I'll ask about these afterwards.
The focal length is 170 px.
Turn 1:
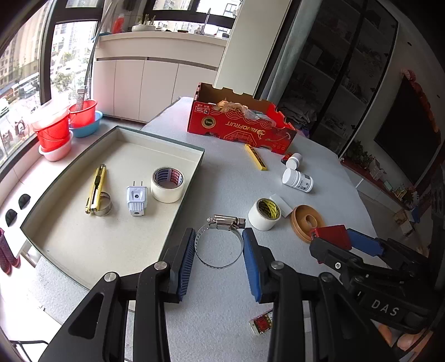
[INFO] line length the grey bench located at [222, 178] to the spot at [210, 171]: 2.9 cm.
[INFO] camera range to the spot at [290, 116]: 105.6 cm.
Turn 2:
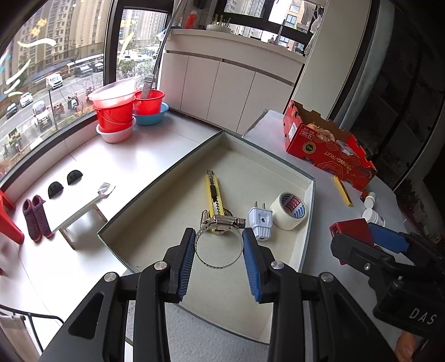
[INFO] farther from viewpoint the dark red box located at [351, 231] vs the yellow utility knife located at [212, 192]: The yellow utility knife.
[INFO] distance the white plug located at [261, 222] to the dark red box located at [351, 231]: 11.9 cm.
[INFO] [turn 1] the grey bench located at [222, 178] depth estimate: 32.6 cm.
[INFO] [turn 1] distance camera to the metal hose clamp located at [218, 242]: 23.1 cm.
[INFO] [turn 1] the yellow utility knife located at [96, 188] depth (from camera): 20.3 cm.
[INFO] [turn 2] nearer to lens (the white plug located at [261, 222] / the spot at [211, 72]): The white plug located at [261, 222].
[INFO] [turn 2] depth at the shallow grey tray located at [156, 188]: 20.7 cm.
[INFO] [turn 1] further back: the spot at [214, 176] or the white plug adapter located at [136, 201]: The spot at [214, 176].
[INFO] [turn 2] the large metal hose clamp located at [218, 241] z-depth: 20.0 cm.
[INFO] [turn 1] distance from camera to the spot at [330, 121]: 131.0 cm.
